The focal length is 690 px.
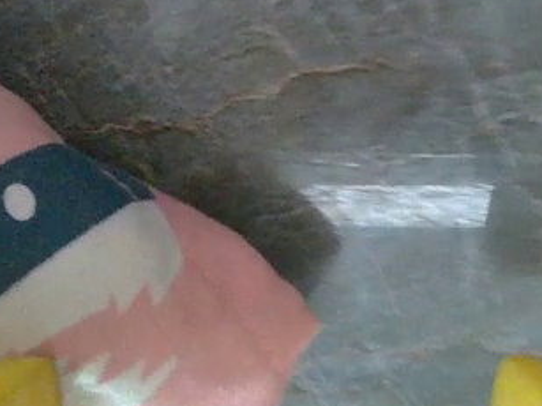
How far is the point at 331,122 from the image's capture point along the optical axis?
10.1cm

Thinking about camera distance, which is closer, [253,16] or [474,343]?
[253,16]

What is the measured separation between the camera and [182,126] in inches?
4.23

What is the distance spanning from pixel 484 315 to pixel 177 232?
0.05m

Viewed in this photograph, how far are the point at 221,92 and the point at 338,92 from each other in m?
0.02

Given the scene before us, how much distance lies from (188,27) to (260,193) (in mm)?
29

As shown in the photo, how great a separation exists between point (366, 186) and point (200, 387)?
38 millimetres

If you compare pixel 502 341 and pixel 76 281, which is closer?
pixel 76 281

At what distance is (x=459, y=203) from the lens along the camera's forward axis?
0.337 ft

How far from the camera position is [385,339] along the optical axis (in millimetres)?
119

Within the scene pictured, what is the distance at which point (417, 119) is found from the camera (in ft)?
0.32

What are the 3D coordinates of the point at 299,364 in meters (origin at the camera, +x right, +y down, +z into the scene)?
(0.005, 0.029, 0.127)

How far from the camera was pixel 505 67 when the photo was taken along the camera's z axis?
9.1cm

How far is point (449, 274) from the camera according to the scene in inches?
4.32

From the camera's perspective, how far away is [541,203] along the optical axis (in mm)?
100

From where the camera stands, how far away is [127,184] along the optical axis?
0.328 ft

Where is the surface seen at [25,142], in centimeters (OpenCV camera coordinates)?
(-3.3, -0.8, 9.2)

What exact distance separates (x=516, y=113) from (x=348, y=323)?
46 millimetres

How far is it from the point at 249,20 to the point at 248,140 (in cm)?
1.9

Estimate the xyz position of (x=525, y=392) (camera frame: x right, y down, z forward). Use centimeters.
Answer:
(3.0, 2.2, 8.4)

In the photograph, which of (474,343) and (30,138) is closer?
(30,138)
